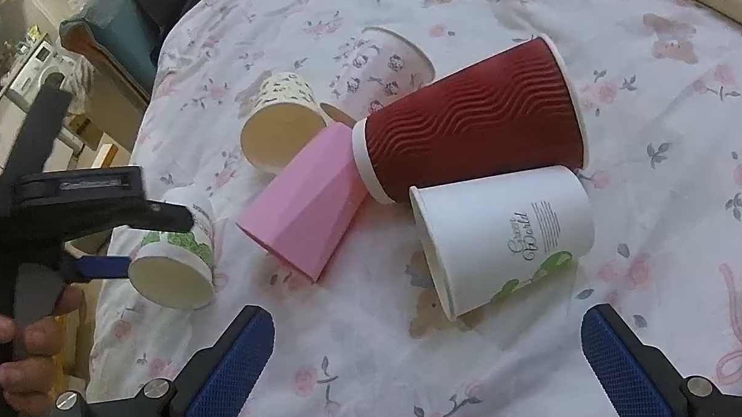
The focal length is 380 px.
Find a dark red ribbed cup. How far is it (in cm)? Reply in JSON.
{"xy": [508, 113], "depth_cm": 18.9}
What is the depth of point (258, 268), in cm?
26.6
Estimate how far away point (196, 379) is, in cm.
6.8
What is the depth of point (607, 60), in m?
0.258
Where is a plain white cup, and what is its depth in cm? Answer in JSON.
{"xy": [494, 234], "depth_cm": 16.2}
